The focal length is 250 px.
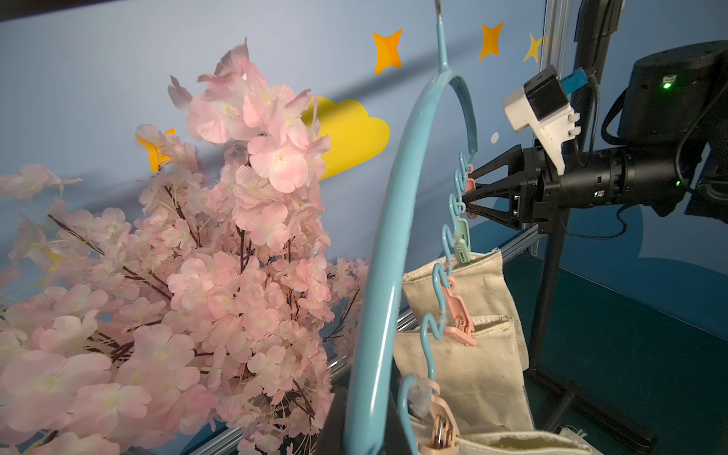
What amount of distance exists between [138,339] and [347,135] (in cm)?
40.2

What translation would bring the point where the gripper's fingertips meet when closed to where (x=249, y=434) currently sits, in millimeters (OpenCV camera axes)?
(-133, 161, 212)

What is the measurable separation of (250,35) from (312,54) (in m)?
0.088

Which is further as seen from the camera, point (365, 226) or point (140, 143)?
point (365, 226)

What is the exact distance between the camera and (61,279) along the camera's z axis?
24.6 cm

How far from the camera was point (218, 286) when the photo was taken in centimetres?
23.8

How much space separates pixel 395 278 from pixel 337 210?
444 mm

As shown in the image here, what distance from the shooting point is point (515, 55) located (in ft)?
1.911

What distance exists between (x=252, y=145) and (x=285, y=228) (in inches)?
3.42

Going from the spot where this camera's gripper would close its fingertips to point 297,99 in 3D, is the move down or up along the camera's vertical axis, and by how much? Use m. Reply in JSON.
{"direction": "up", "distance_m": 0.134}

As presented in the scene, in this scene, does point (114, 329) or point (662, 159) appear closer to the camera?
point (114, 329)

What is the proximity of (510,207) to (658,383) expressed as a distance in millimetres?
555

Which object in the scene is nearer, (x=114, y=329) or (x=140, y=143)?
(x=114, y=329)

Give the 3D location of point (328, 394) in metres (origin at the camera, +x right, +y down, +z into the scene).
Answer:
(-0.040, 0.179, 0.333)

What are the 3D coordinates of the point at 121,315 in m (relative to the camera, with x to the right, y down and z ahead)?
(-0.205, 0.054, 0.219)

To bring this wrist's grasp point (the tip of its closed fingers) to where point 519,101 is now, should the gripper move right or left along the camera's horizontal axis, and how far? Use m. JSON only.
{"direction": "right", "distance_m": 0.145}

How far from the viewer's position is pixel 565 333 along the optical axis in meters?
0.625

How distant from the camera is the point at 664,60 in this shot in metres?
0.210

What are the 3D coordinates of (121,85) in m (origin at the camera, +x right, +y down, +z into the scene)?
(-0.286, -0.184, 0.307)

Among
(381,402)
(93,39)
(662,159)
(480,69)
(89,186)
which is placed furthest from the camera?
(480,69)

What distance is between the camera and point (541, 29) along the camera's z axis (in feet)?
1.927

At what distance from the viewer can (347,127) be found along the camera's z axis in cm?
45.6

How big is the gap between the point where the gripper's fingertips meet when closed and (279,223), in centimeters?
15.5

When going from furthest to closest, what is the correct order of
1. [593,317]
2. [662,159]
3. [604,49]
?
[593,317]
[604,49]
[662,159]

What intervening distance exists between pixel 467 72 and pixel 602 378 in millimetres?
668

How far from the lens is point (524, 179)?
0.265m

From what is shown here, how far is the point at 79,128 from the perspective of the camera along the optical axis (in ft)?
0.989
